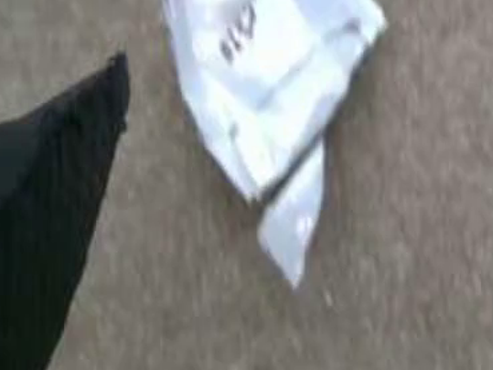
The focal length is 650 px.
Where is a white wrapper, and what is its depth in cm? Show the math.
Pixel: (269, 54)
Edges: (207, 148), (360, 60)
Span in pixels = sqrt((360 - 207)^2 + (148 - 60)^2) = 177 px
Physical span: about 5.9 cm
Depth = focal length * physical span / span in pixels = 650 * 5.9 / 177 = 21.7 cm
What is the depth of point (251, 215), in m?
0.22
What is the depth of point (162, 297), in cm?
20.5
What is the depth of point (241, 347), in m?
0.20
